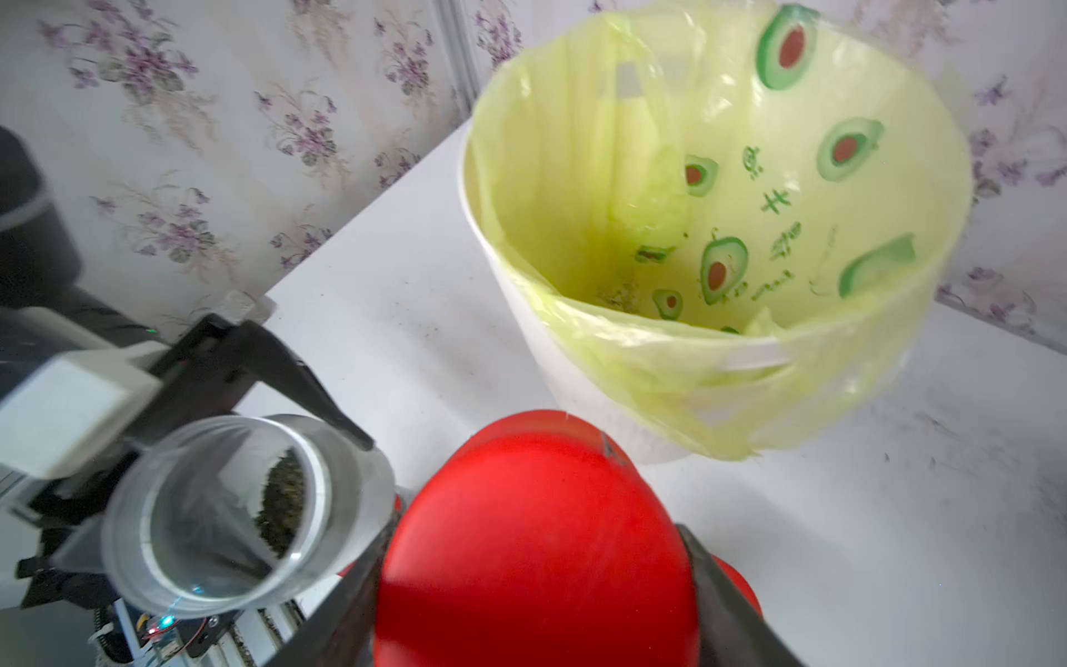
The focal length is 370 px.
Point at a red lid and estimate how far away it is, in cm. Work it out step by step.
Position in the image: (535, 568)
Endpoints: (393, 538), (680, 538)
Apparent size = 680 - 393 = 287 px
Actual size ≈ 5.9 cm
Depth = focal length * actual size / apparent size = 370 * 5.9 / 287 = 7.6 cm
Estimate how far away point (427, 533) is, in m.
0.07
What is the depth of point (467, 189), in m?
0.21
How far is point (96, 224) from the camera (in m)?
0.48
